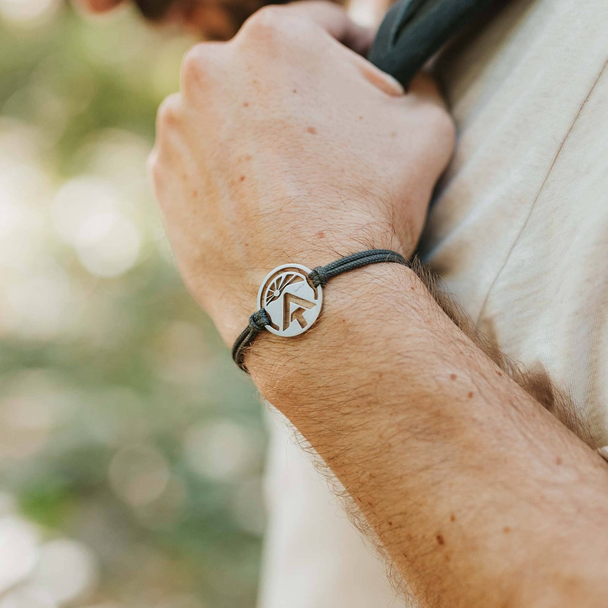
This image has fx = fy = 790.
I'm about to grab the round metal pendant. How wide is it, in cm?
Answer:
about 2.2 centimeters
